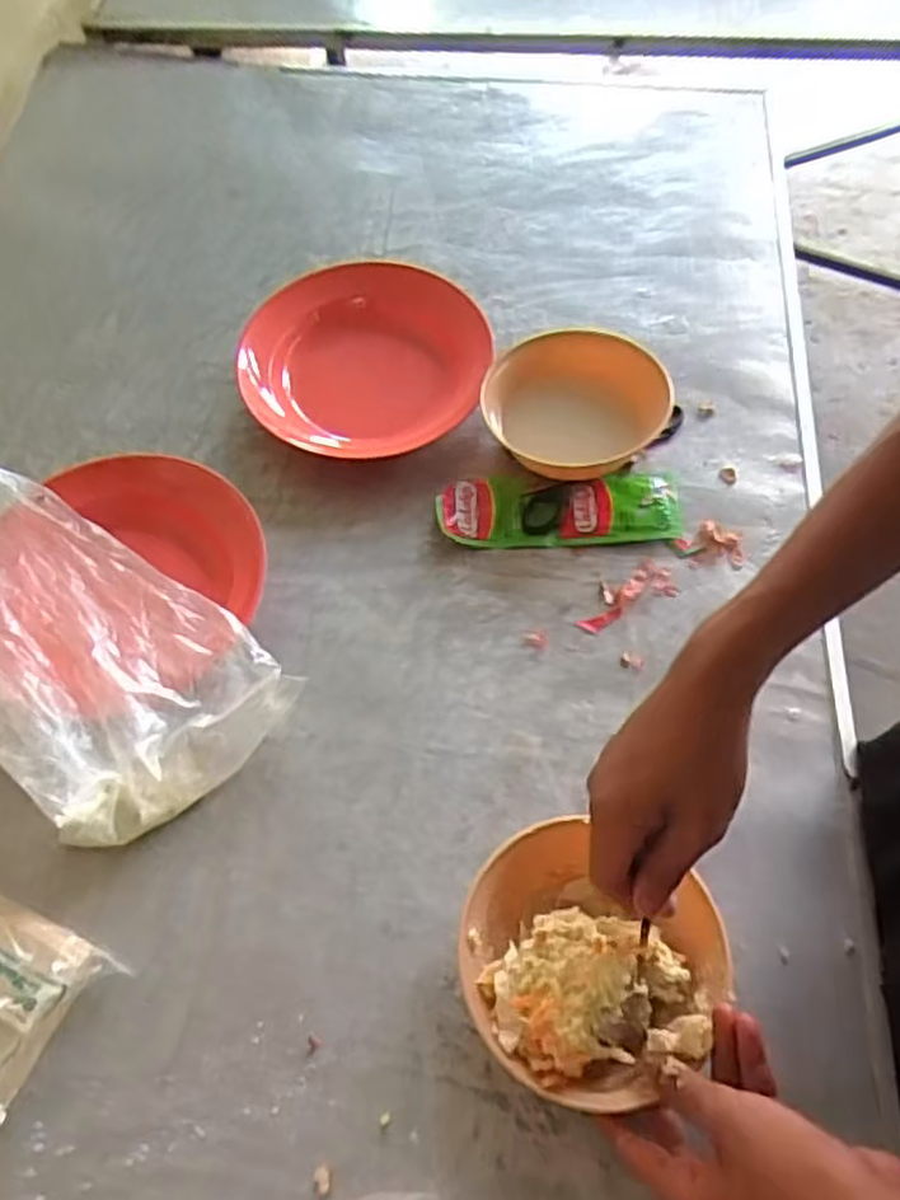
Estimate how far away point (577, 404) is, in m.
0.636
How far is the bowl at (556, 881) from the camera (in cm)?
46.2
